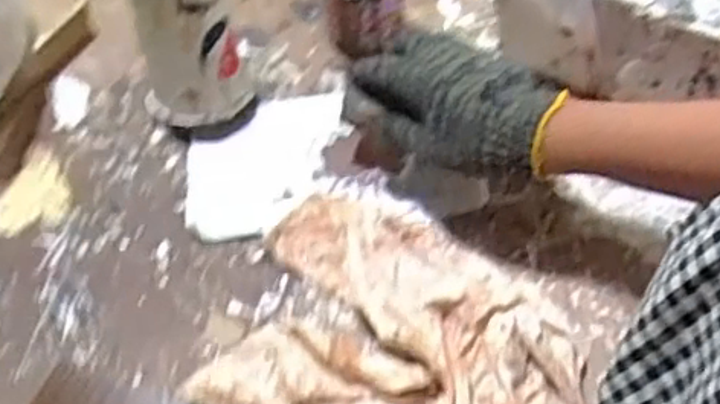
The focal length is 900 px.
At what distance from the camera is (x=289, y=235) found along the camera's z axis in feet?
2.227

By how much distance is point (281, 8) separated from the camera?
2.764 feet

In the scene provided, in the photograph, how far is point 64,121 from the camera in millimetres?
779

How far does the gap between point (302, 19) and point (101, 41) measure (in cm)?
18.0

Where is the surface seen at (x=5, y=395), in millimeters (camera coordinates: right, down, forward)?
(-241, 133, 631)

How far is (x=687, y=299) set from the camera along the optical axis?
326mm

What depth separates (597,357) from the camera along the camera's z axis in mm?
602

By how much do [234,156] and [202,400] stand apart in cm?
20.9

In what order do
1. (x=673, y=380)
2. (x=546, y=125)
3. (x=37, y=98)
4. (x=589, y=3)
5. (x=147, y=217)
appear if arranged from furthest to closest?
1. (x=37, y=98)
2. (x=147, y=217)
3. (x=589, y=3)
4. (x=546, y=125)
5. (x=673, y=380)

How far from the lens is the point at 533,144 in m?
0.581

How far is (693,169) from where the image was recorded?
0.551 m

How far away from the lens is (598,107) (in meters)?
0.580

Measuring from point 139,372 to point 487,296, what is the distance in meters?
0.254

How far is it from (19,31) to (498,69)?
1.317 ft

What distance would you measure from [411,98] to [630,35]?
0.570 feet

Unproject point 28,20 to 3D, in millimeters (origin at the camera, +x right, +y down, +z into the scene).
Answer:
(-274, -150, 783)

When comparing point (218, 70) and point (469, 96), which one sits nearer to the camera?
point (469, 96)

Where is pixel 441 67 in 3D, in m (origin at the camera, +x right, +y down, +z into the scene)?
(0.056, -0.091, 0.618)

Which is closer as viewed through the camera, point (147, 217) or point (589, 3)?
point (589, 3)

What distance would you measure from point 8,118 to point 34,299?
18.0 centimetres

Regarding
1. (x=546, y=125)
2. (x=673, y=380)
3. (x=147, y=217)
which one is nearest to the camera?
(x=673, y=380)

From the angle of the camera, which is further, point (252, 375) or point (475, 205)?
point (475, 205)

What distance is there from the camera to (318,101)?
752 millimetres
